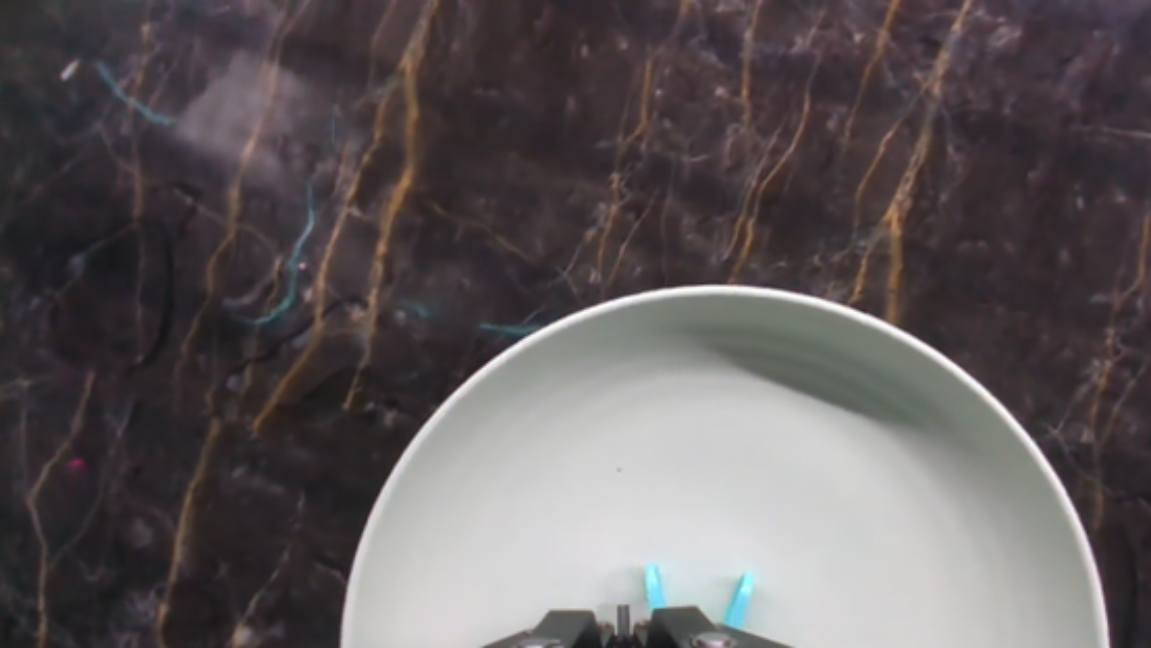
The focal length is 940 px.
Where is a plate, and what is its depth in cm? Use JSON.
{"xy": [719, 433], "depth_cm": 26.6}
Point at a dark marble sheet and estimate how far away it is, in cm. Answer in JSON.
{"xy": [996, 167], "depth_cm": 26.3}
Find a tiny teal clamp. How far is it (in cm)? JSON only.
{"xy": [738, 599], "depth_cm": 26.5}
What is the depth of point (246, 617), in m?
0.28
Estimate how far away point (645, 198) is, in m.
0.27
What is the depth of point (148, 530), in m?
0.28
